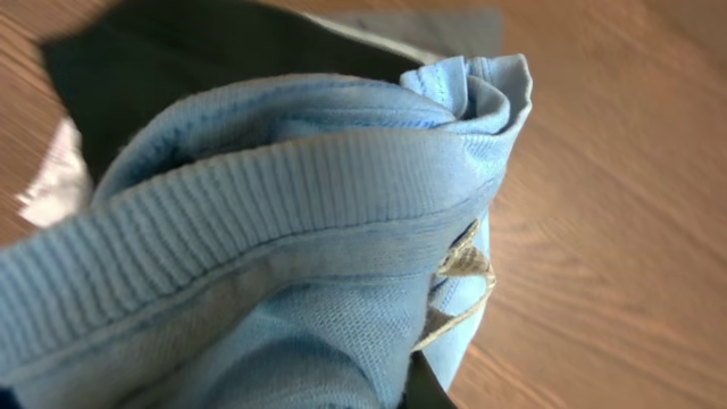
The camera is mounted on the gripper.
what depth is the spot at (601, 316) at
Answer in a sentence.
In camera coordinates, the spot at (601, 316) has a depth of 35.6 cm.
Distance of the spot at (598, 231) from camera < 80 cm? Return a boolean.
true
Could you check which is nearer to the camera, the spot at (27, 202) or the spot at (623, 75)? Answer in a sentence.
Of the spot at (27, 202) and the spot at (623, 75), the shallower in depth is the spot at (27, 202).
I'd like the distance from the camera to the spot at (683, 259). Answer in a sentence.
The distance from the camera to the spot at (683, 259) is 36.4 cm.
